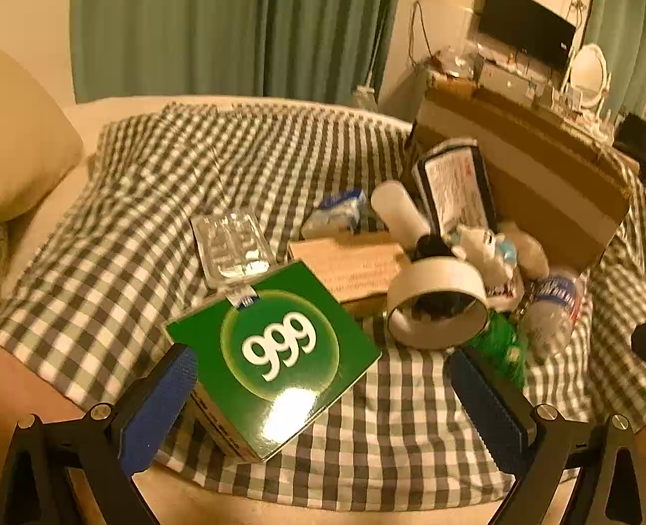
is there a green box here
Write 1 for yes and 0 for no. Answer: 1
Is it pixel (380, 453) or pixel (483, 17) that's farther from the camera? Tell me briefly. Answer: I think pixel (483, 17).
